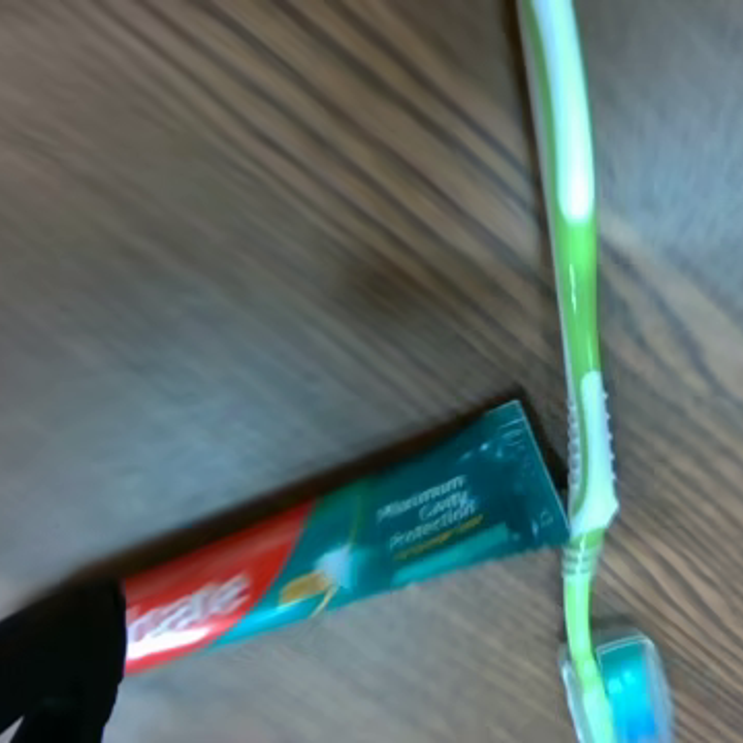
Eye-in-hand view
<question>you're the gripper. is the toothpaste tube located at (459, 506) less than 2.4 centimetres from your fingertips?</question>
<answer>no</answer>
